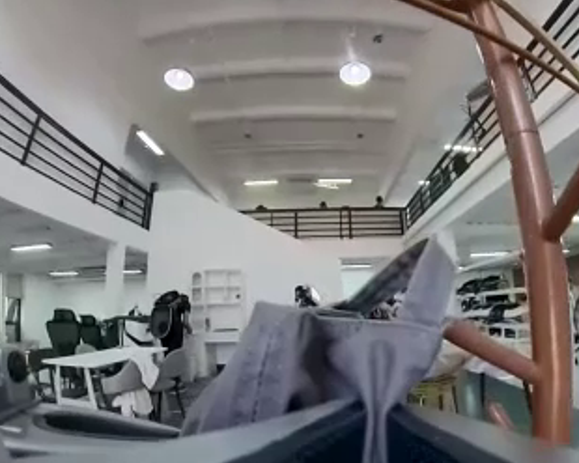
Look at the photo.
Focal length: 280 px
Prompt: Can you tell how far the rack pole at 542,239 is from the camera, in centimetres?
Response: 17.9 centimetres

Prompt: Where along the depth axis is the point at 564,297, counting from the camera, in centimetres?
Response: 16.5 centimetres

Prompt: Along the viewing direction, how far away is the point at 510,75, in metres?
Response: 0.237 metres

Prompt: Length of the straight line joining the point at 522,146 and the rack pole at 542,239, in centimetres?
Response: 10.2 centimetres

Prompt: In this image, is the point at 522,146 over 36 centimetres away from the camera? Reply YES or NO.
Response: NO

